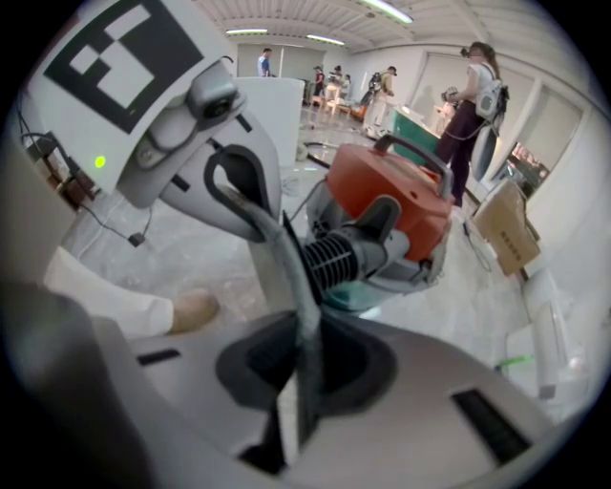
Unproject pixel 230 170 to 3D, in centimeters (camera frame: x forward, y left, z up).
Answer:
(12.7, 8.0, 7.1)

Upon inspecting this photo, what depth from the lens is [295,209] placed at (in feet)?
2.36

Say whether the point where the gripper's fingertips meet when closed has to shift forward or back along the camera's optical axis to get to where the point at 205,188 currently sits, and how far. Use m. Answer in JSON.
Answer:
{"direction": "back", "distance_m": 0.021}

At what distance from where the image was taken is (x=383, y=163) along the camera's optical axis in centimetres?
16.6

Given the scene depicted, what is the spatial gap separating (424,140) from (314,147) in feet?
4.80

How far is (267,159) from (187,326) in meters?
0.50

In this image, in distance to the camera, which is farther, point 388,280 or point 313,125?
point 313,125

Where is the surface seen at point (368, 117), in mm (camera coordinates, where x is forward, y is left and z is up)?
(2880, -1503, 3149)

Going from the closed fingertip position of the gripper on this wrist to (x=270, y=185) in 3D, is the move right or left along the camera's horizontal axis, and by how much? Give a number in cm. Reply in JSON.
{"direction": "left", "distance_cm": 2.9}

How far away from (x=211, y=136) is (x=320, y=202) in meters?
0.18

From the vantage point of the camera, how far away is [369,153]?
0.18 meters

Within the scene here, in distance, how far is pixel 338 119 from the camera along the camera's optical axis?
8.850 ft

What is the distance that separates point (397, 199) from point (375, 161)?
65mm

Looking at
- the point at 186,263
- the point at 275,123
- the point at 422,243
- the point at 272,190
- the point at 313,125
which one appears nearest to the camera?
the point at 272,190

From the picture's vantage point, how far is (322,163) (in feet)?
3.48

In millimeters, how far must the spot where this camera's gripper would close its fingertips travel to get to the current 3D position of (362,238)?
85

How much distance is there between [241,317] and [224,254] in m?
0.25

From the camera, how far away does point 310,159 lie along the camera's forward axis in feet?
3.60

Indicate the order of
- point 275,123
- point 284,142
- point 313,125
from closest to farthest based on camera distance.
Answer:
1. point 275,123
2. point 284,142
3. point 313,125

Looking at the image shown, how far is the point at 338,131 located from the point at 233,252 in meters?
2.42

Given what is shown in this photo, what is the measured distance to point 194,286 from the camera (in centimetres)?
42.5

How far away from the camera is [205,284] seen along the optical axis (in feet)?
1.44

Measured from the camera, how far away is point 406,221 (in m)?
0.14

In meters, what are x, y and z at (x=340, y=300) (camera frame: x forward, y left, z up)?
(0.315, -0.071, -0.140)

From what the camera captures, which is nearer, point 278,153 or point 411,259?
point 411,259

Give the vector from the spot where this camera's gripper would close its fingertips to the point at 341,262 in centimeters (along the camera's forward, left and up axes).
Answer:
(1.7, -3.5, 3.4)

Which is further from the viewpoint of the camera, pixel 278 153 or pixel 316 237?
pixel 278 153
